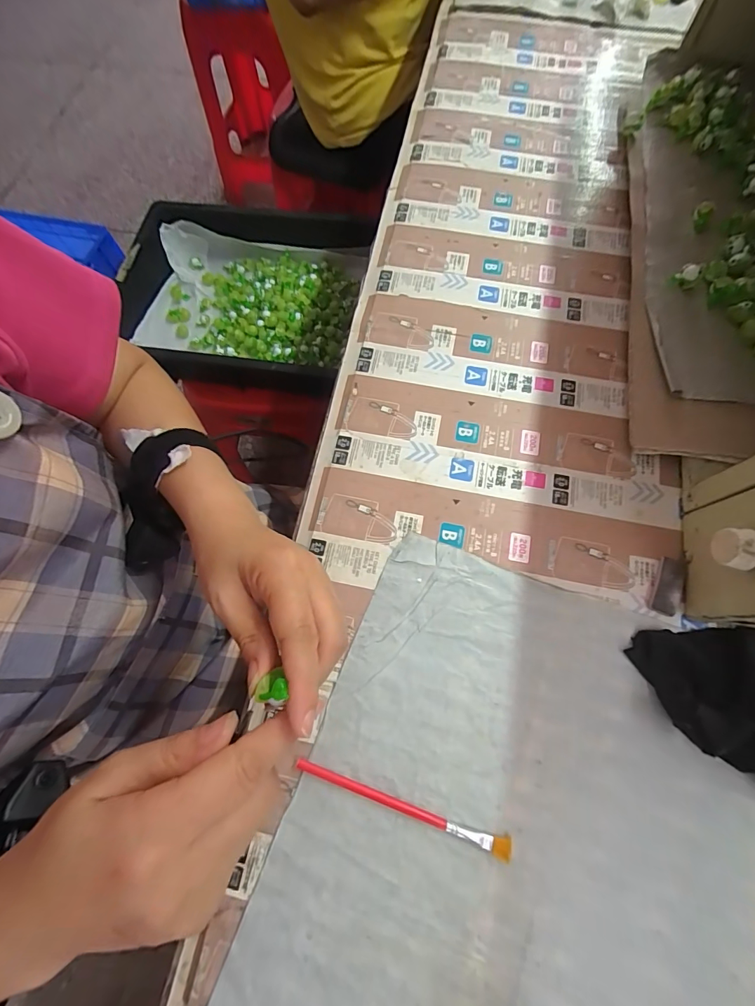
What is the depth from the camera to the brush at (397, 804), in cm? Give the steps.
Edge pixels: (299, 758), (511, 851)
Real size parallel to the image plane ~ 15.7 cm
Apparent size = sqrt((511 - 299)**2 + (851 - 758)**2) = 232 px
Focal length ~ 410 px
Distance from the camera = focal length * real size / apparent size = 410 * 15.7 / 232 = 27.7 cm
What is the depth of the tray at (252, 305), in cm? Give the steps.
Edge pixels: (120, 280), (354, 311)
Real size parallel to the image plane ~ 39.7 cm
Apparent size = sqrt((354 - 120)**2 + (311 - 280)**2) = 236 px
Distance from the camera = focal length * real size / apparent size = 410 * 39.7 / 236 = 69.0 cm
